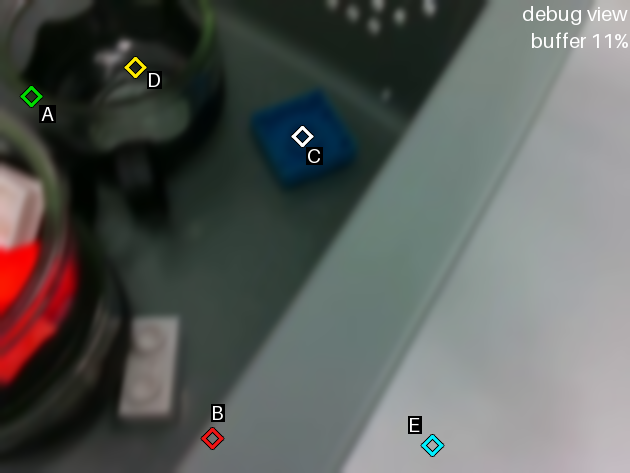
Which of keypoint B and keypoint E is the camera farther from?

Keypoint E

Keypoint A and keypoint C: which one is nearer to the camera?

Keypoint A

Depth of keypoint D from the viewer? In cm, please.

Roughly 24.4 cm

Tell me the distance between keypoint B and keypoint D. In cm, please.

Roughly 22.2 cm

